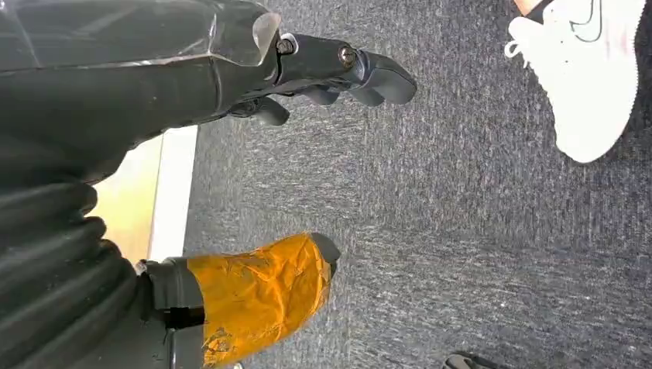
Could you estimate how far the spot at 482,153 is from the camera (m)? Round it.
0.52 m

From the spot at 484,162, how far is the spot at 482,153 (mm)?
16 mm

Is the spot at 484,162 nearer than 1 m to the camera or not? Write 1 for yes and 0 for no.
1

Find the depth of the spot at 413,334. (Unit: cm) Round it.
57 cm

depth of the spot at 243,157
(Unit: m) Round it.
0.98 m

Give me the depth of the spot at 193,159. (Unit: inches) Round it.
47 in

